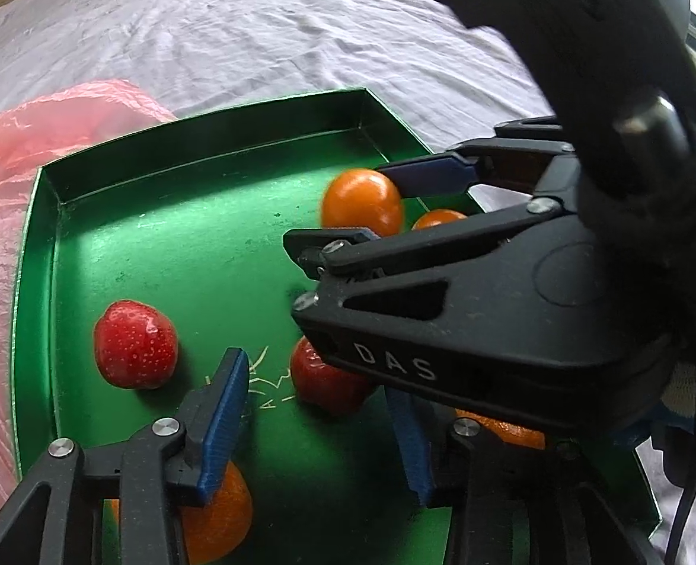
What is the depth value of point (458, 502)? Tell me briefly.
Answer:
Maybe 6.7 centimetres.
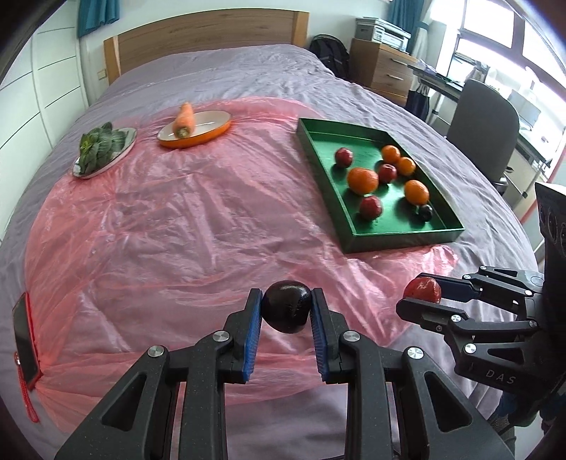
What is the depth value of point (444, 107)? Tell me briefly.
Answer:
Maybe 125.3 centimetres.
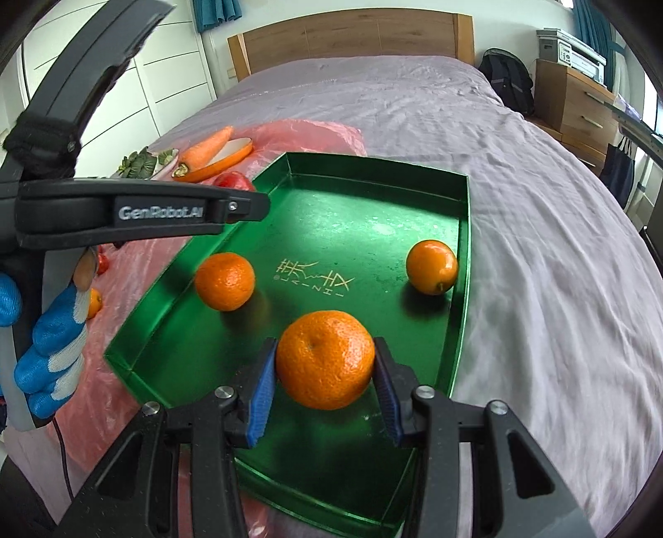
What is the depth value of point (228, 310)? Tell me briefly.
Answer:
Maybe 17.1 centimetres.
